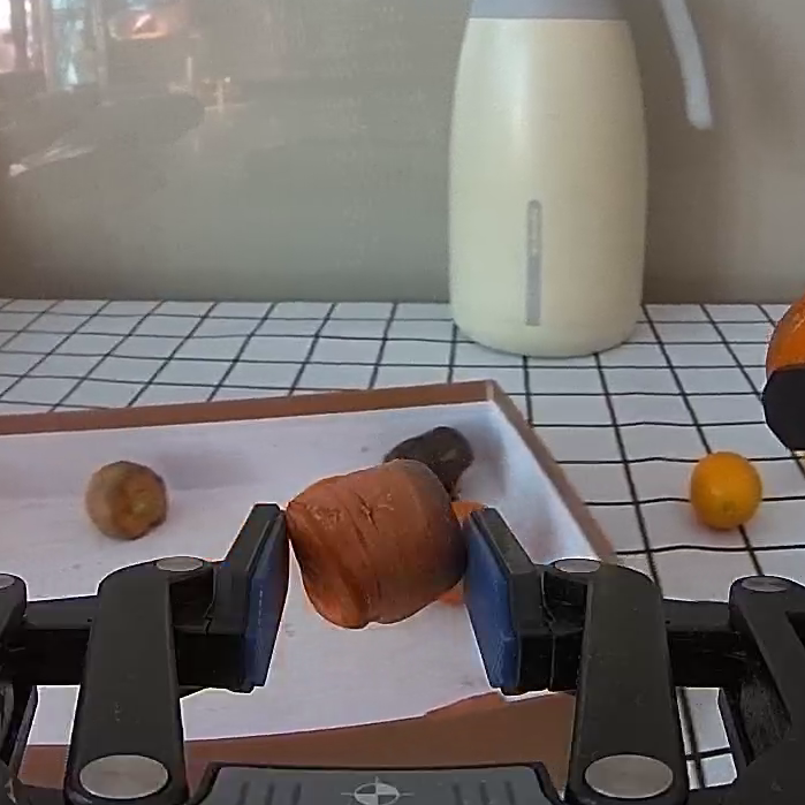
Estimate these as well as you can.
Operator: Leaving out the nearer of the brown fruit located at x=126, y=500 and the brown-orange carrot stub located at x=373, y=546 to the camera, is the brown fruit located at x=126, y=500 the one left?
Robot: yes
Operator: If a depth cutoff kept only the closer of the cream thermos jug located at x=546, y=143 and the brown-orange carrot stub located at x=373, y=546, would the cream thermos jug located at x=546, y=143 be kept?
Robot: no
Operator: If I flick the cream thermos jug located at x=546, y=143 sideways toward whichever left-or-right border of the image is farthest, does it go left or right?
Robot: left
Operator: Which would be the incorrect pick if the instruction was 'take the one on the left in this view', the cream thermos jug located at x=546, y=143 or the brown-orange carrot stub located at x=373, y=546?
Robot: the cream thermos jug
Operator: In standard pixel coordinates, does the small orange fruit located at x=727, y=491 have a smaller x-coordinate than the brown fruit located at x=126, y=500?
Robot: no
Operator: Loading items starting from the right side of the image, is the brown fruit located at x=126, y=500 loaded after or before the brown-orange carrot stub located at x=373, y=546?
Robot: after
